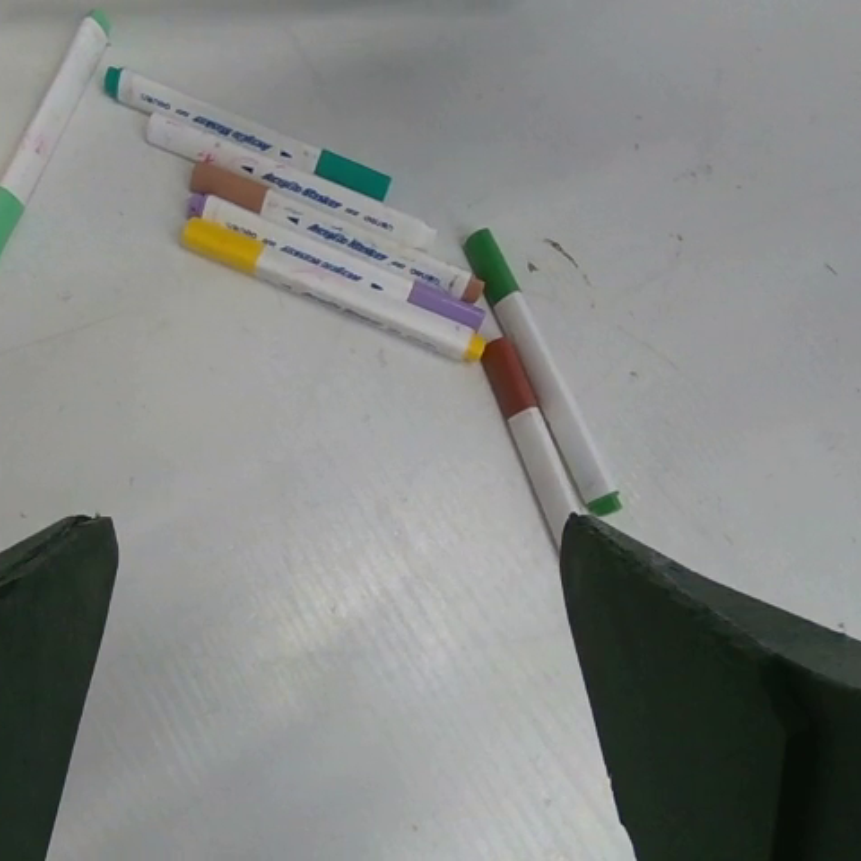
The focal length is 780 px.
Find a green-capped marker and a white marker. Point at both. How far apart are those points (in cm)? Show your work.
Green-capped marker: at (487, 260), depth ~ 31.2 cm
White marker: at (182, 139), depth ~ 30.7 cm
Difference in the image plane ~ 13.0 cm
Depth difference = 31.2 - 30.7 = 0.5 cm
Distance = sqrt(difference in the image plane**2 + depth difference**2) = sqrt(13.0**2 + 0.5**2) = 13.0 cm
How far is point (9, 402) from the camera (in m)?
0.275
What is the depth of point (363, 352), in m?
0.300
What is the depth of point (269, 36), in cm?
33.8
